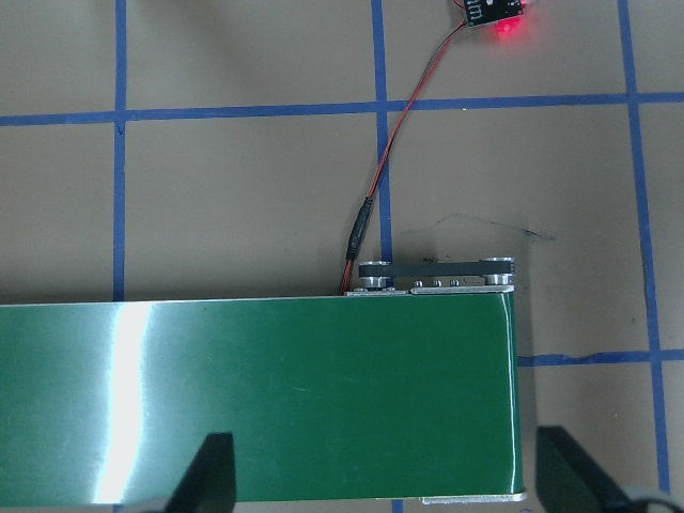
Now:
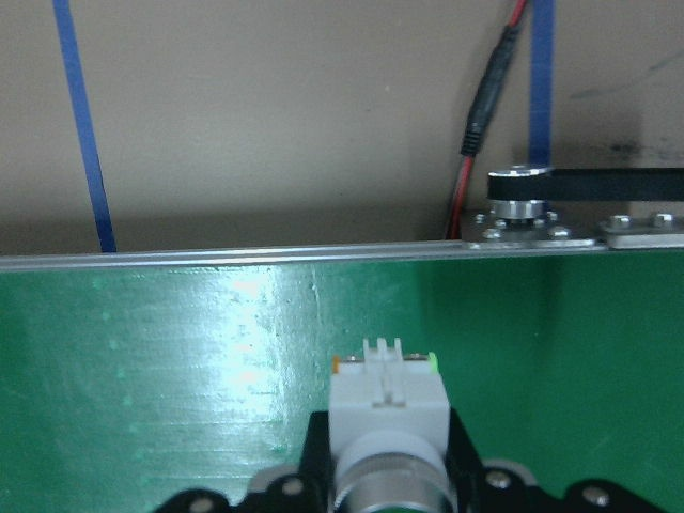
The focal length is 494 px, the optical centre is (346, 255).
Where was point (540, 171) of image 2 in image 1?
[383, 262]
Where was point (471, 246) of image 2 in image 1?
[348, 294]
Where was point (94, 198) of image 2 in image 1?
[116, 278]
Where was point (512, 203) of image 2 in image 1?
[371, 278]
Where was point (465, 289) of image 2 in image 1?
[345, 317]
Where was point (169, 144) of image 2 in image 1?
[173, 247]
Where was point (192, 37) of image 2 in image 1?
[198, 189]
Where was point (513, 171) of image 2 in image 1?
[370, 262]
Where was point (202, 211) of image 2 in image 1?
[188, 288]
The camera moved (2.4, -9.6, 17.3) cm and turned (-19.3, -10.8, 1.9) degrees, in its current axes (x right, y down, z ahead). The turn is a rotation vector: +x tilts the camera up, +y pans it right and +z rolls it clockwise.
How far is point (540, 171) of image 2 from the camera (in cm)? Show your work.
Match in image 1: (383, 262)
Lens distortion: small
With the camera's turn undone = (383, 262) rotated by (19.3, 10.8, -1.9) degrees = (482, 84)
Parallax in y = 84 − 171 = -87 px
Pixels from centre = 84 − 255 = -171 px
Depth = (focal length × move down − pixels from centre × move ahead) / parallax = (494 × (-9.6) − (-171) × 17.3) / (-87) = (-4742.4 − (-2958.3)) / (-87) = -1784.1 / (-87) = 20.5 cm
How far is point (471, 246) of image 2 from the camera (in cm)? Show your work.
Match in image 1: (348, 294)
Lens distortion: small
With the camera's turn undone = (348, 294) rotated by (19.3, 10.8, -1.9) degrees = (443, 122)
Parallax in y = 122 − 246 = -124 px
Pixels from centre = 122 − 255 = -133 px
Depth = (focal length × move down − pixels from centre × move ahead) / parallax = (494 × (-9.6) − (-133) × 17.3) / (-124) = (-4742.4 − (-2300.9)) / (-124) = -2441.5 / (-124) = 19.7 cm
